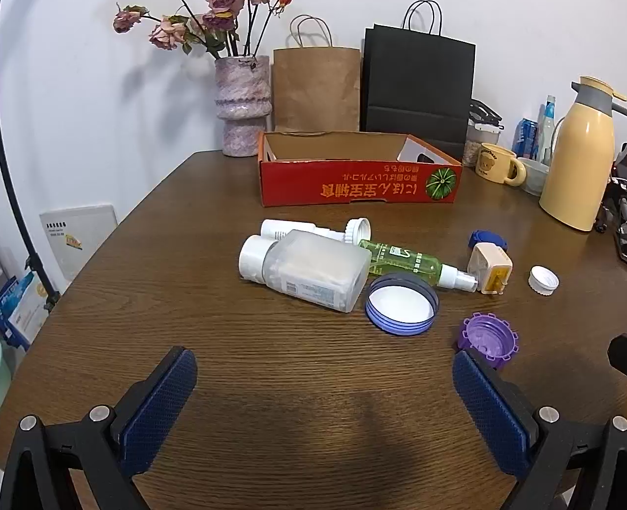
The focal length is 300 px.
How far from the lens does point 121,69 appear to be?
59.3 cm

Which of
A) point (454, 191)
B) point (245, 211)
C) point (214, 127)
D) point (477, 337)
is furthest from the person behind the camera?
point (214, 127)

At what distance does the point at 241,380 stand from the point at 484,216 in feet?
1.444

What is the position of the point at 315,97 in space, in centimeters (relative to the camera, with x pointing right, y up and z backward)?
(0.2, 35.7, -62.6)

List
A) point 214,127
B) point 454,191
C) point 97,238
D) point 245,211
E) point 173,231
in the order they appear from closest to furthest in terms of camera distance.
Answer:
1. point 173,231
2. point 245,211
3. point 454,191
4. point 214,127
5. point 97,238

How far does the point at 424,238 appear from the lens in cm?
37.1

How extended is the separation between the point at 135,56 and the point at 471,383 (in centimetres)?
92.9

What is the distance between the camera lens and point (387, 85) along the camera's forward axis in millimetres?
573

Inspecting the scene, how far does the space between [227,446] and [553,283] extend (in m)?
0.366

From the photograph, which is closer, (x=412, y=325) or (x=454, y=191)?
(x=412, y=325)

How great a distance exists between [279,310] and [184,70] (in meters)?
0.704

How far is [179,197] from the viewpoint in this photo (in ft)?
1.548

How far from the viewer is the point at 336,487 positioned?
0.139 m

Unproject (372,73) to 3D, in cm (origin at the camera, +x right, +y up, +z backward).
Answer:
(12.4, 38.9, -55.9)

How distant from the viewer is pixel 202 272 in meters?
0.305

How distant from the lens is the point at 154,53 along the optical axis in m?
0.586

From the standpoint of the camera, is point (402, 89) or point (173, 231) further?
point (402, 89)

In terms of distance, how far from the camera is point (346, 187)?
17.00 inches

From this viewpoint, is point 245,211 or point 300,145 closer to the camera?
point 245,211

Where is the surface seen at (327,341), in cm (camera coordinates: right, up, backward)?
(1.1, -6.9, -23.5)

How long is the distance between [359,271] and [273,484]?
7.11 inches

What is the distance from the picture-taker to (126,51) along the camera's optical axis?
22.33 inches

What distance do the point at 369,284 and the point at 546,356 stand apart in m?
0.192
